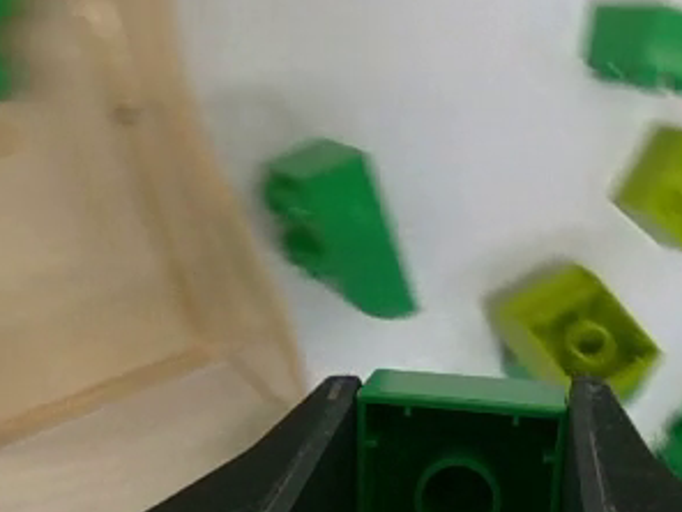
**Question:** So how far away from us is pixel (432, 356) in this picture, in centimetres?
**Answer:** 29 centimetres

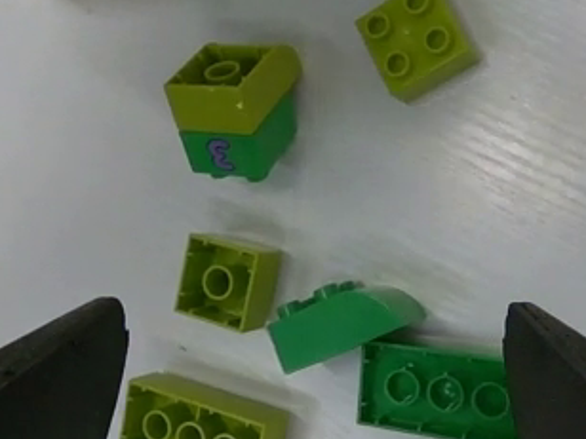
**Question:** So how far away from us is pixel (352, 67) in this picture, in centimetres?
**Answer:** 29 centimetres

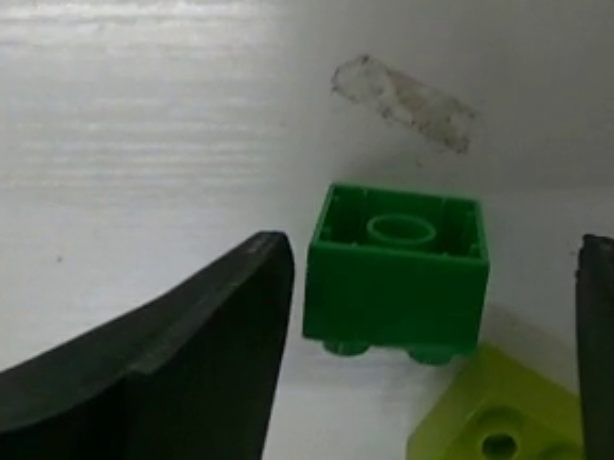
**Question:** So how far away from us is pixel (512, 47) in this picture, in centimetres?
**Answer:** 16 centimetres

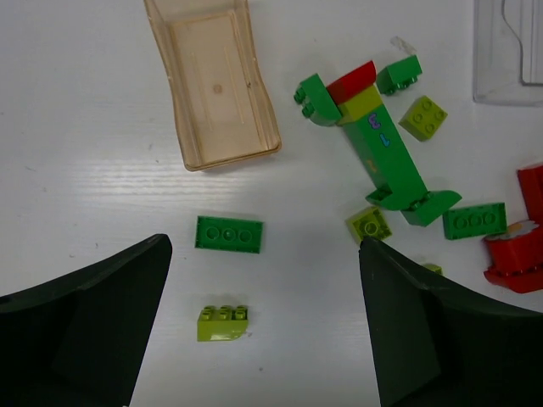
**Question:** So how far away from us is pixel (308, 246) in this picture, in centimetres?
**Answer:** 34 centimetres

